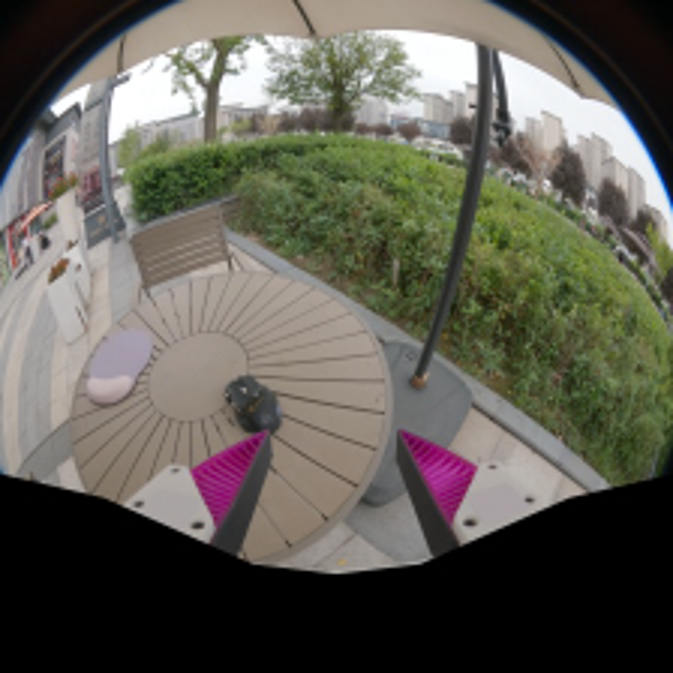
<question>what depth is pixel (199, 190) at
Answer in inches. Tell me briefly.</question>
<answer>From the lens, pixel (199, 190) is about 110.7 in away.</answer>
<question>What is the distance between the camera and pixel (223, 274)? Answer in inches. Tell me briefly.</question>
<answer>From where the picture was taken, pixel (223, 274) is about 30.8 in away.</answer>
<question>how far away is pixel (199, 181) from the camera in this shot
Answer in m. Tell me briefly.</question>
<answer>Pixel (199, 181) appears at a camera distance of 2.709 m.</answer>
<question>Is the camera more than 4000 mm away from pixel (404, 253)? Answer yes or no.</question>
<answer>No</answer>
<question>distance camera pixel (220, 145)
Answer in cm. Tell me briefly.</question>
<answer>The range from the camera to pixel (220, 145) is 261.6 cm.</answer>
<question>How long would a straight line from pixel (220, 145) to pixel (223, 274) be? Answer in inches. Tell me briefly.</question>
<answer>distance from pixel (220, 145) to pixel (223, 274) is roughly 128.6 in</answer>
